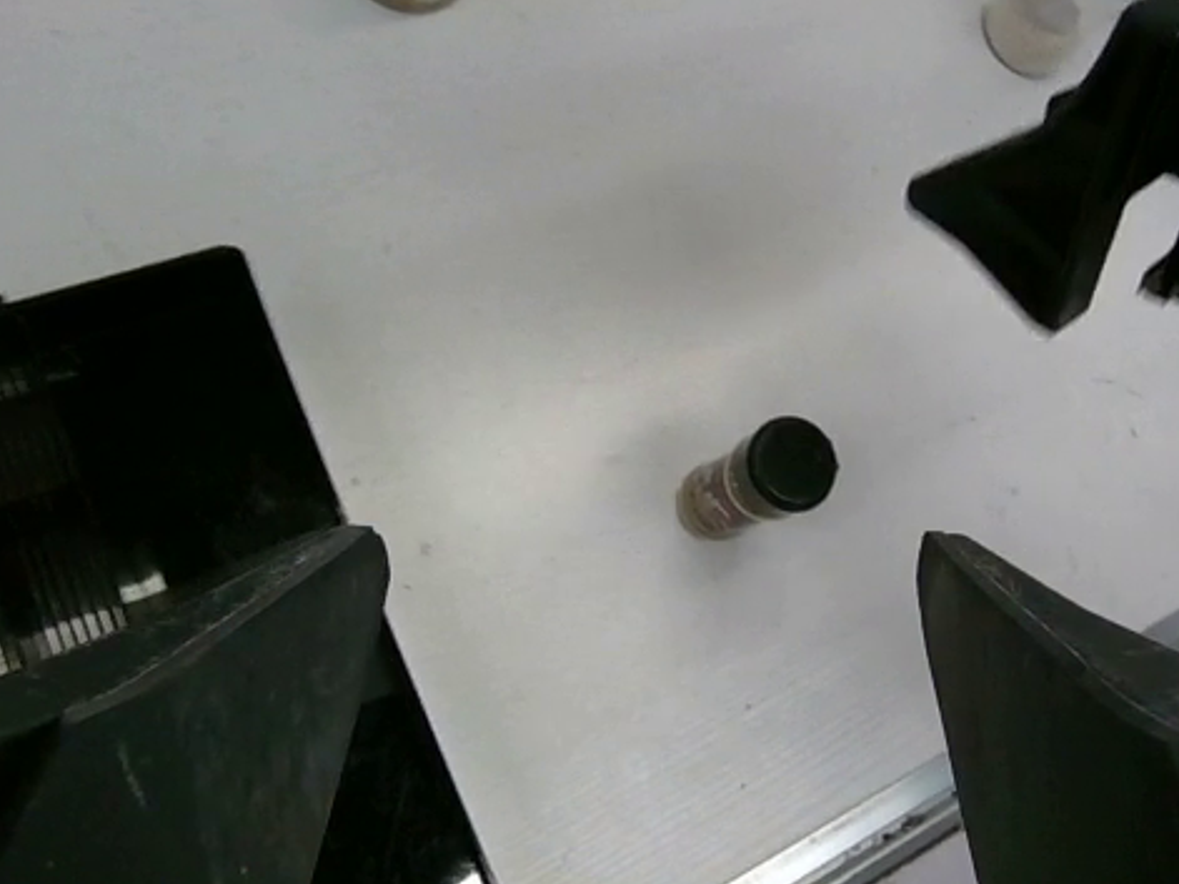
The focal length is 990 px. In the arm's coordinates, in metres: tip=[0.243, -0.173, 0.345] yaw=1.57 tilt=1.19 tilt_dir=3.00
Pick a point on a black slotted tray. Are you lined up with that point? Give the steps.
Black slotted tray: at (76, 459)
Where the gripper would land if lowered straight down: (436, 667)
Offset right in the picture ~ -0.151 m
Offset up in the picture ~ 0.074 m
Picture right, in the arm's axes = (cos(yaw), sin(yaw)) = (cos(1.57), sin(1.57)) = (0.001, 1.000)
Picture up, in the arm's axes = (-sin(yaw), cos(yaw)) = (-1.000, 0.001)
Move = offset right * picture right + offset up * picture up = -0.151 * (0.001, 1.000) + 0.074 * (-1.000, 0.001) = (-0.074, -0.151) m
Target = tip + move = (0.243, -0.173) + (-0.074, -0.151) = (0.169, -0.324) m
Distance to move = sqrt((-0.074)**2 + (-0.151)**2) = 0.168 m
Lined up (within 0.02 m)? 0.168 >= 0.02, so no
